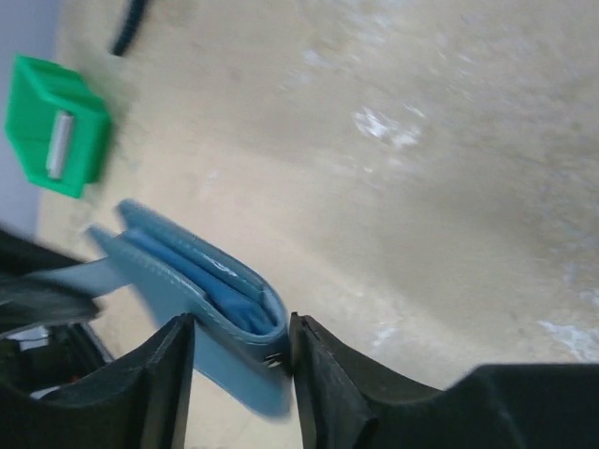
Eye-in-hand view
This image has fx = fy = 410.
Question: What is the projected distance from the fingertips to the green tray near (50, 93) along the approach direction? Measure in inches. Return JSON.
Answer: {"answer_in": 13.7}

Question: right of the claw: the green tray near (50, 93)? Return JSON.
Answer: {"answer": false}

